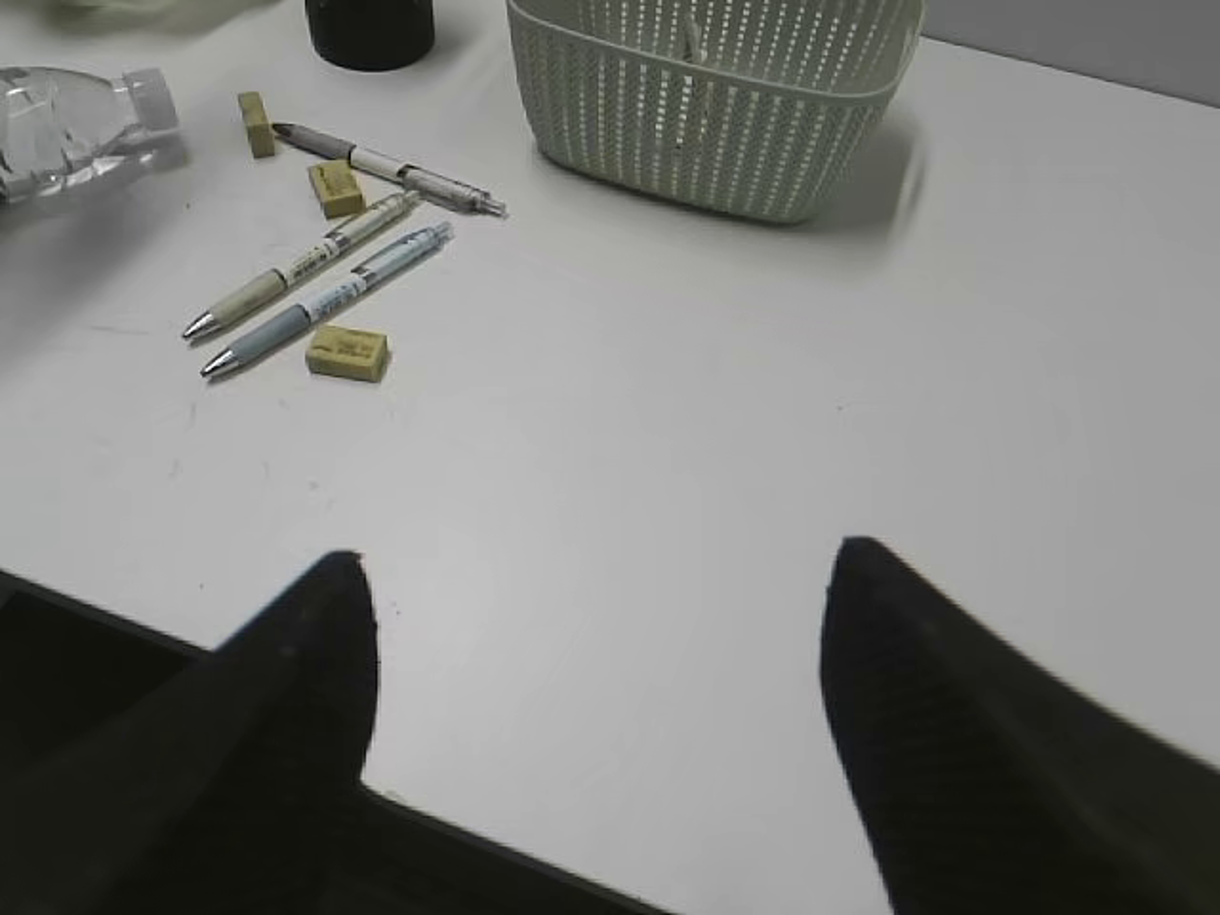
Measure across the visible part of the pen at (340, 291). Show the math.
Actual size ≈ 14.4 cm
Edge pixels: (204, 377), (448, 225)
Size in the image = √((448 − 204)² + (377 − 225)²) = 287 px
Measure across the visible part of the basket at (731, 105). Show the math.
Actual size ≈ 18.6 cm
Edge pixels: (527, 111), (883, 111)
Size in the image = 883 − 527 = 356 px
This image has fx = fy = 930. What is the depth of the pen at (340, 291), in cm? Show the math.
Distance = focal length × actual size ÷ size in the image = 930 × 14.4 ÷ 287 = 46.7 cm
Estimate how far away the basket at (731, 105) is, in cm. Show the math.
Distance = focal length × actual size ÷ size in the image = 930 × 18.6 ÷ 356 = 48.6 cm
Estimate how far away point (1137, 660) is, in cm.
36.6
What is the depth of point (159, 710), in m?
0.08
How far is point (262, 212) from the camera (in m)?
0.49
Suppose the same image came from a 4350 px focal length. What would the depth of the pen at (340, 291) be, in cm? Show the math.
Distance = focal length × actual size ÷ size in the image = 4350 × 14.4 ÷ 287 = 218.3 cm
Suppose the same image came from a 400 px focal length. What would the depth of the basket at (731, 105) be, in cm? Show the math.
Distance = focal length × actual size ÷ size in the image = 400 × 18.6 ÷ 356 = 20.9 cm
